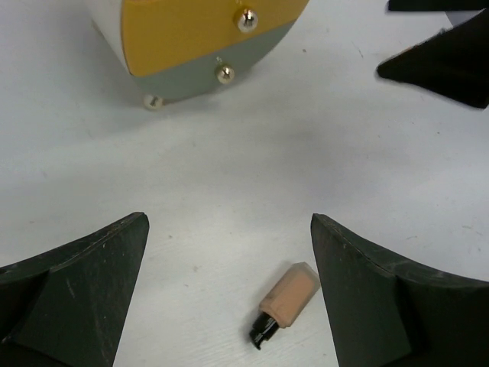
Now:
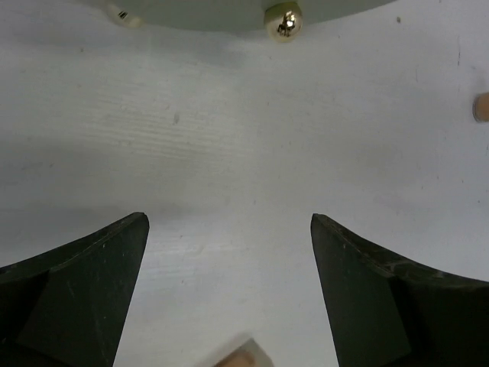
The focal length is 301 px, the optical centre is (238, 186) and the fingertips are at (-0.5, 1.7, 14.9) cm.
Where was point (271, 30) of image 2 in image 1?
[220, 78]
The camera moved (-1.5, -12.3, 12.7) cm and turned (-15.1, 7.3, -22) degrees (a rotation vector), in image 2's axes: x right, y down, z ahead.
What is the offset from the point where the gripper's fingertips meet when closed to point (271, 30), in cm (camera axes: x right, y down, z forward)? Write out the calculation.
Match in image 1: (220, 78)
Lens distortion: small
Corrected for the turn = (220, 78) rotated by (15.1, -7.3, 22) degrees = (242, -29)
Parallax in y = -29 - 30 = -59 px
Pixels from centre = -29 - 186 = -215 px
Depth = (focal length · move down - pixels from centre · move ahead) / parallax = (301 · (-12.3) - (-215) · 12.7) / (-59) = (-3702.3 - (-2730.5)) / (-59) = -971.8 / (-59) = 16.5 cm
Right of the camera = (x - centre x) · depth / focal length = (271 - 238) · 16.5 / 301 = 1.8 cm
Down from the camera = (y - centre y) · depth / focal length = (30 - 186) · 16.5 / 301 = -8.6 cm
Offset = (right, down, depth) - fingertips = (1.8, -8.6, 16.5) - (-0.5, 1.7, 14.9) = (2.3, -10.3, 1.6) cm
Between the fingers? no
